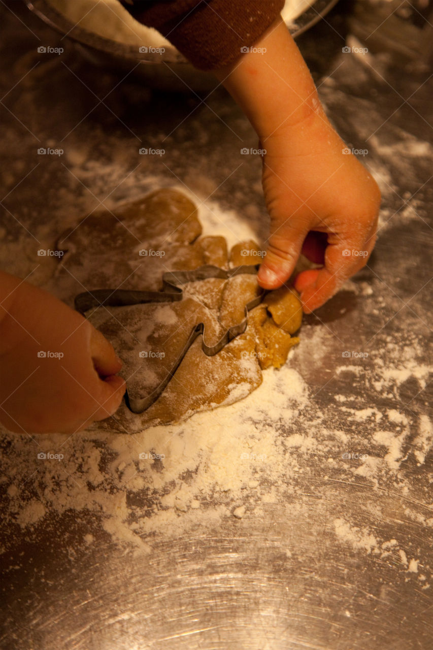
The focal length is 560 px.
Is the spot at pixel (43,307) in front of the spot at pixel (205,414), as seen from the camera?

Yes

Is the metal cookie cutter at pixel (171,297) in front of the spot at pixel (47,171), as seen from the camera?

Yes

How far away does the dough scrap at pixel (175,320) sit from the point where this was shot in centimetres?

28.7

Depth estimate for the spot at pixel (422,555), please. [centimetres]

26.5

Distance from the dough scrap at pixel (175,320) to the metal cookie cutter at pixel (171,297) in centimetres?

1.3

